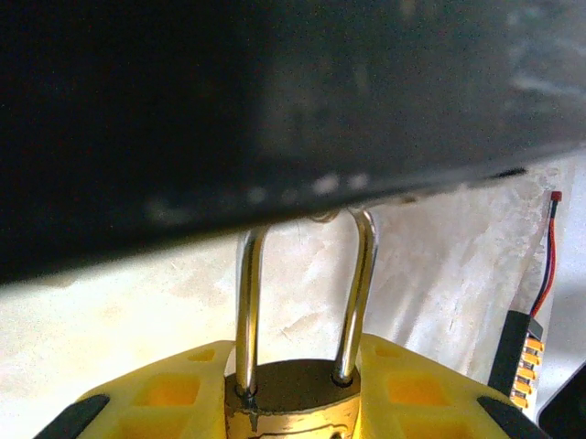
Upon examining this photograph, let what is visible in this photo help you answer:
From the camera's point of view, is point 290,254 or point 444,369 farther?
point 290,254

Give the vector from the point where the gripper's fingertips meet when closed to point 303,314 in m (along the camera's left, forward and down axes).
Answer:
(-0.006, 0.056, 0.004)

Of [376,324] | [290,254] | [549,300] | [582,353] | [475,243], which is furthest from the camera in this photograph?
[582,353]

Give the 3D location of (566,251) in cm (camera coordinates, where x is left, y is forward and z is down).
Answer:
(-41.2, 52.5, 4.3)

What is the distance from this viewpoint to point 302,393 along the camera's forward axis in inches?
2.87

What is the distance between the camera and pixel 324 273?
155 mm

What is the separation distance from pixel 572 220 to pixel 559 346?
186 mm

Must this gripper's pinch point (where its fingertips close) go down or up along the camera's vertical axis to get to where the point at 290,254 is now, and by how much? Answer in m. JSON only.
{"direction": "up", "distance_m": 0.022}

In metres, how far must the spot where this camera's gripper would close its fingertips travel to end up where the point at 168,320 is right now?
0.04

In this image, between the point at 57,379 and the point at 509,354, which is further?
the point at 509,354

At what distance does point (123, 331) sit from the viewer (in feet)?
0.33

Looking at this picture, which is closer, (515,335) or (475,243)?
(475,243)

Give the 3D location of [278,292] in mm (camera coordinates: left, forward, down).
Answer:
(3, 138, 27)

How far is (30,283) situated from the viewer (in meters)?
0.08

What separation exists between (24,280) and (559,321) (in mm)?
656

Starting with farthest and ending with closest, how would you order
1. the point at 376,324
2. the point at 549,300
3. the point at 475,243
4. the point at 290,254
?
the point at 549,300 → the point at 475,243 → the point at 376,324 → the point at 290,254

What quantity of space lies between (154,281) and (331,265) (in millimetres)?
79

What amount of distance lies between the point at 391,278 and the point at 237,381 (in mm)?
134

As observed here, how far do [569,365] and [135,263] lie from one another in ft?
2.11

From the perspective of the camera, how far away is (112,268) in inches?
3.79

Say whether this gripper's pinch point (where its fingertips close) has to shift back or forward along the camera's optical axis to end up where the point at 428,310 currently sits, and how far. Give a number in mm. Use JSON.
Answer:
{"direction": "forward", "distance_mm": 133}

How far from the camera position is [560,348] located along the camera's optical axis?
52.4cm

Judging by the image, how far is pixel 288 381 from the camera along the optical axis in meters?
0.08

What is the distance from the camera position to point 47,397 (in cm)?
9.0

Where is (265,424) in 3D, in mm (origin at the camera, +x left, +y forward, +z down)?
(4, 68, 39)

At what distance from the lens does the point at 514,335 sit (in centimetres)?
33.4

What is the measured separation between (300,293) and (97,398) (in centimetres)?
9.3
